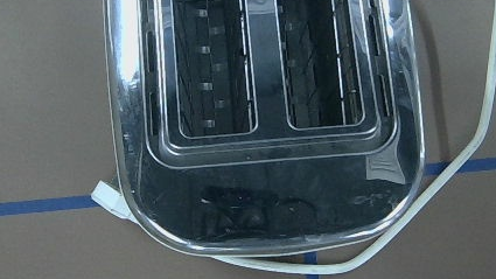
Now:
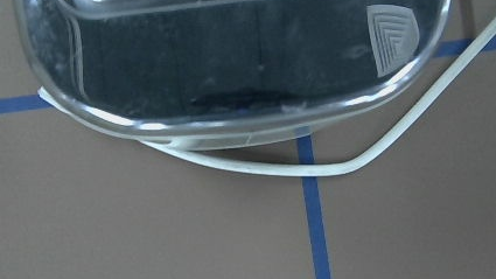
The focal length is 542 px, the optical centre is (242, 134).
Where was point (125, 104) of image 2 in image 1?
[195, 232]
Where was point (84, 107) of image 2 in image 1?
[164, 232]
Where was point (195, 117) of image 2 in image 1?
[243, 243]
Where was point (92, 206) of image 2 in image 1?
out of view
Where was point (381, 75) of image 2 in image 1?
[376, 217]
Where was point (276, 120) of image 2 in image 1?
[301, 246]
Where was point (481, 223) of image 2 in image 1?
out of view
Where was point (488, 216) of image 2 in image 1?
out of view
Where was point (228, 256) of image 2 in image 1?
out of view
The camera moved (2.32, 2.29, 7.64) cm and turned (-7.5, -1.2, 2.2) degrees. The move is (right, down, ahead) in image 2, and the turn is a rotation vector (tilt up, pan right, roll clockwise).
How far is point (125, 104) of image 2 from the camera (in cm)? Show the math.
In image 1: (195, 232)
Lens distortion: small
With the camera's turn undone = (195, 232) rotated by (7.5, 1.2, -2.2) degrees = (209, 161)
Parallax in x = 209 - 125 = 84 px
Pixels from centre = 209 - 242 = -33 px
Depth = (focal length × move right - pixels from centre × move ahead) / parallax = (542 × 2.32 - (-33) × 7.64) / 84 = (1257.44 - (-252.12)) / 84 = 1509.56 / 84 = 18.0 cm
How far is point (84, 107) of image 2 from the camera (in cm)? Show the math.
In image 1: (164, 232)
Lens distortion: small
With the camera's turn undone = (164, 232) rotated by (7.5, 1.2, -2.2) degrees = (179, 163)
Parallax in x = 179 - 84 = 95 px
Pixels from centre = 179 - 242 = -63 px
Depth = (focal length × move right - pixels from centre × move ahead) / parallax = (542 × 2.32 - (-63) × 7.64) / 95 = (1257.44 - (-481.32)) / 95 = 1738.76 / 95 = 18.3 cm
